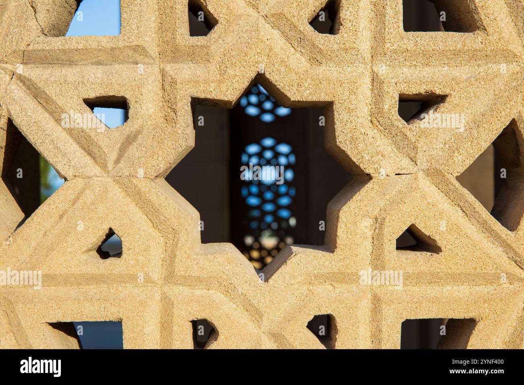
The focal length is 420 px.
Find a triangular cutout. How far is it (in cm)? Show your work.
Location: (416, 241)
Opposite edges: (397, 238), (441, 249)
Apparent size = √((441 - 397)² + (249 - 238)²) = 45 px
Real size ≈ 6.3 cm
Distance = focal length · real size / apparent size = 420 · 6.3 / 45 = 58.8 cm
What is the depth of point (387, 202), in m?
0.52
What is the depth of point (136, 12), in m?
0.52
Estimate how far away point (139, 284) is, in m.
0.52
